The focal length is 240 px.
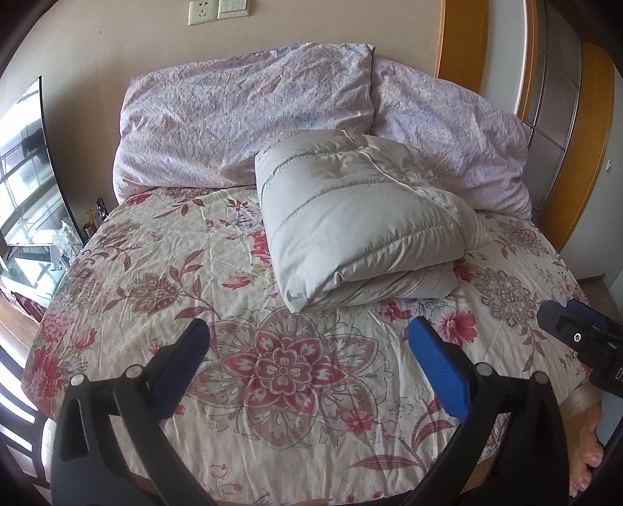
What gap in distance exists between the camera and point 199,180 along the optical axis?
1.486 feet

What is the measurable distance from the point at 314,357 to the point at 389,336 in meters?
0.09

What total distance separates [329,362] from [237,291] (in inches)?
5.59

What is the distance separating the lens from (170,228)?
372 mm

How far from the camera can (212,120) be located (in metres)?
0.43

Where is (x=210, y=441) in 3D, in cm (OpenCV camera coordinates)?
(-9.1, 17.0, 15.3)

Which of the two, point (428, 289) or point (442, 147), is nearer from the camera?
point (428, 289)

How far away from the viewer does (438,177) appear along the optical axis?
1.590ft

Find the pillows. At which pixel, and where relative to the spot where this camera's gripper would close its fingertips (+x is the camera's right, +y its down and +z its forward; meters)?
(241, 124), offset (-0.142, -0.303, 0.300)

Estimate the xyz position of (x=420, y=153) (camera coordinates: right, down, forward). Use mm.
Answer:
(208, -190, 389)

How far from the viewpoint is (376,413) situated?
0.607 ft

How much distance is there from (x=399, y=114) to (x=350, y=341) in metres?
0.48

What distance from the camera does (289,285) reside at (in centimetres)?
24.3

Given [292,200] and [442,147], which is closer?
[292,200]

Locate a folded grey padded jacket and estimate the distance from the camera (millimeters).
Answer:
(350, 222), 234 millimeters

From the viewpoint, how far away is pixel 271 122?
1.407ft

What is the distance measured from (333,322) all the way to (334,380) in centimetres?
7.1

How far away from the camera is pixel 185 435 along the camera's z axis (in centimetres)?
15.2

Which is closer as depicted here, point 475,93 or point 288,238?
point 288,238
